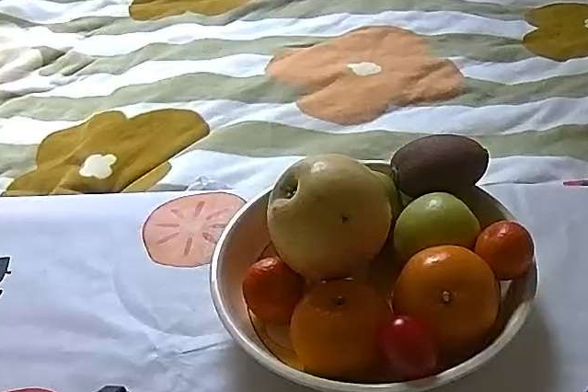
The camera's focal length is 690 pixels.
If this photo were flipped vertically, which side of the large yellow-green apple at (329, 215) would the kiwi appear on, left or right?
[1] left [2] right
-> [2]
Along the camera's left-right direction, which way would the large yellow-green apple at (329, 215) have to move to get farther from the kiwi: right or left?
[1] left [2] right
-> [1]
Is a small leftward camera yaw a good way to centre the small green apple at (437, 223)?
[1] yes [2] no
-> [2]
